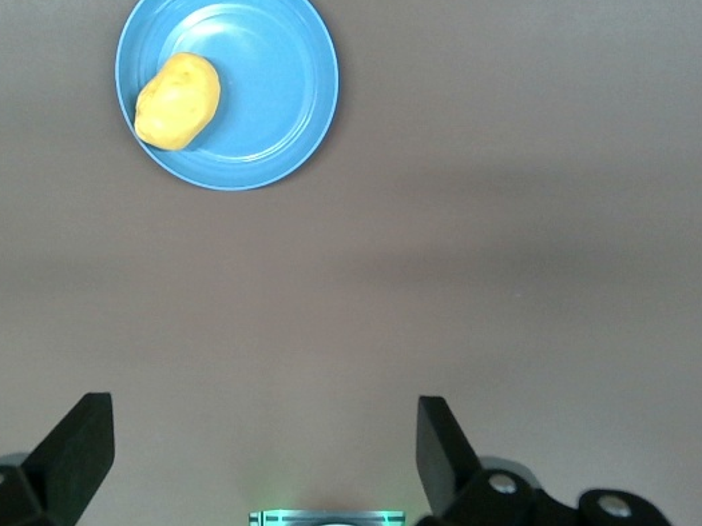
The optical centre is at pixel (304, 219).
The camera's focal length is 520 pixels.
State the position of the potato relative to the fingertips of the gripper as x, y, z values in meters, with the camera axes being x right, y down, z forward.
(-0.098, -0.160, 0.280)
